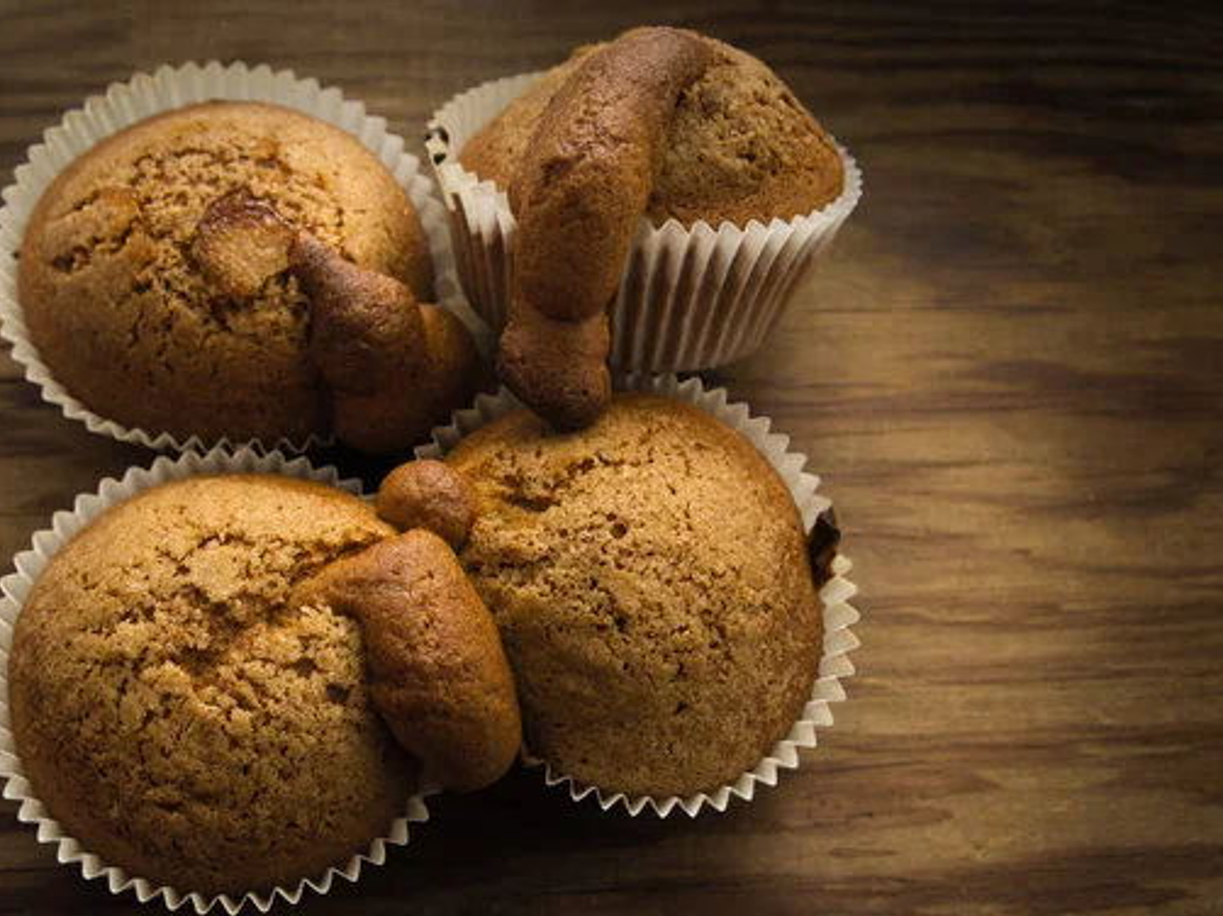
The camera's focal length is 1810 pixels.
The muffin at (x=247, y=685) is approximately 0.070 m in width.
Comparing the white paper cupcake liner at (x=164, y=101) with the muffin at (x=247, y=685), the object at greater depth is the white paper cupcake liner.
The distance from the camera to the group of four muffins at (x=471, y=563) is 0.262 m.
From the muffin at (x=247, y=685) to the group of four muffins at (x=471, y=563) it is 0.037 m.
